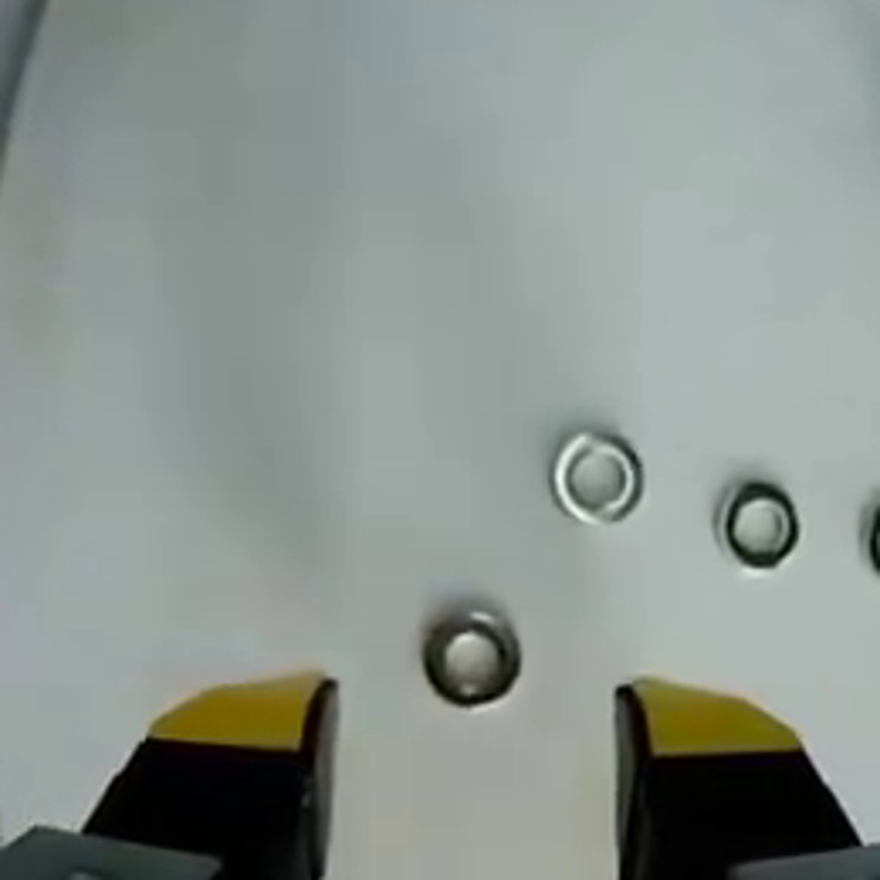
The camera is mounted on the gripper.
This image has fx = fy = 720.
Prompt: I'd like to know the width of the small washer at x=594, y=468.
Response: The small washer at x=594, y=468: about 1.9 centimetres.

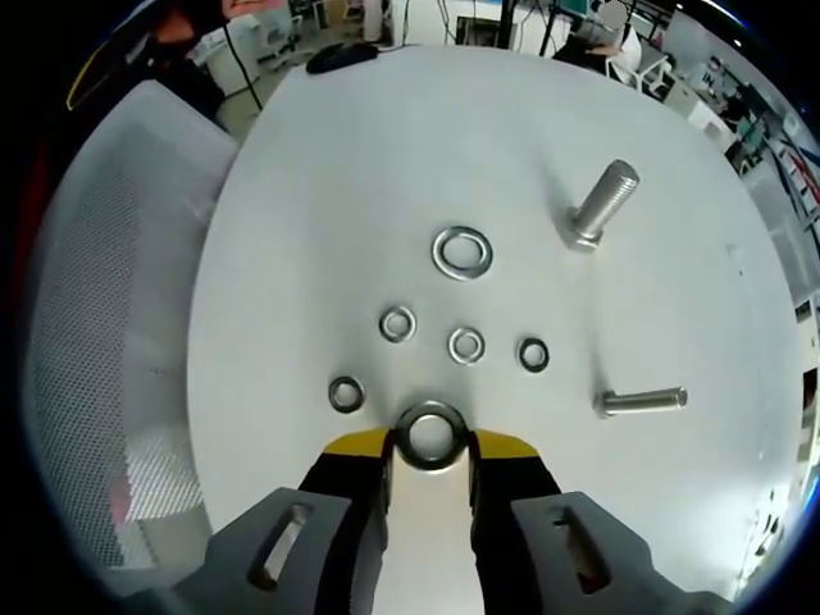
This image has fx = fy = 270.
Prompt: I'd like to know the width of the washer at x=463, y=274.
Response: The washer at x=463, y=274: about 3.6 centimetres.

